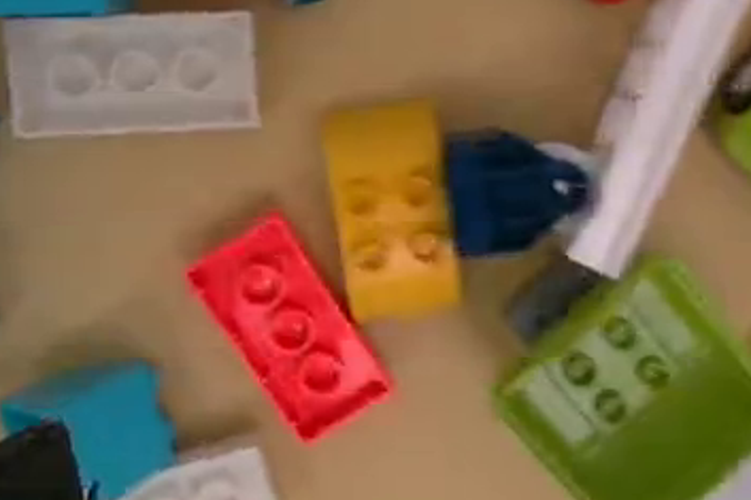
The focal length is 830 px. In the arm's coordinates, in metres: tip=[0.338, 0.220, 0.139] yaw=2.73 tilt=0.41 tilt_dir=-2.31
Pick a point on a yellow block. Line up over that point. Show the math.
Yellow block: pixel (390, 209)
Spot straight below the gripper: (416, 250)
Gap right in the image ≈ -0.007 m
Gap up in the image ≈ 0.011 m
Image right, in the arm's axes = (cos(yaw), sin(yaw)) = (cos(2.73), sin(2.73)) = (-0.916, 0.400)
Image up, in the arm's axes = (-sin(yaw), cos(yaw)) = (-0.400, -0.916)
Move = gap right × image right + gap up × image up = -0.007 × (-0.916, 0.400) + 0.011 × (-0.400, -0.916) = (0.002, -0.013) m
Goal = tip + move = (0.338, 0.220) + (0.002, -0.013) = (0.340, 0.207) m
Distance to move = √(0.002² + (-0.013)²) = 0.013 m
Lined up before the move (within 0.02 m)? 0.013 < 0.02, so yes
